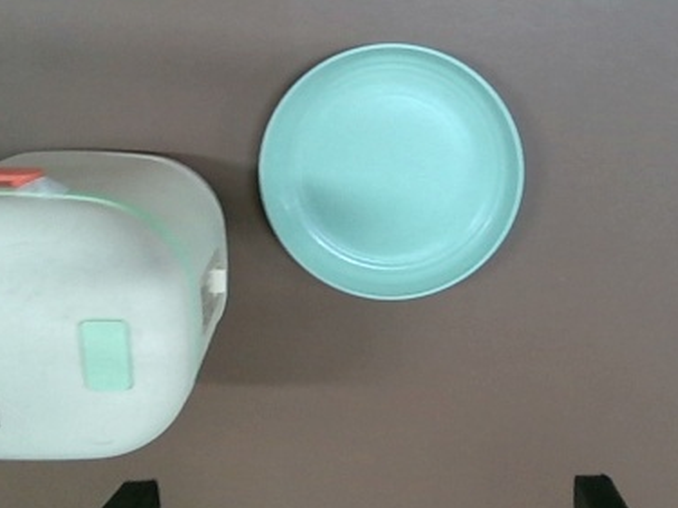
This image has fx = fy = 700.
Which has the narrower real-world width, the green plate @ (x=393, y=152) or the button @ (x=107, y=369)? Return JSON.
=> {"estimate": "button"}
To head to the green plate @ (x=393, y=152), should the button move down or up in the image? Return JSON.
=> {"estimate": "up"}
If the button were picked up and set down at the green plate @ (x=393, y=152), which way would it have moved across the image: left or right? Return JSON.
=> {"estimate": "right"}
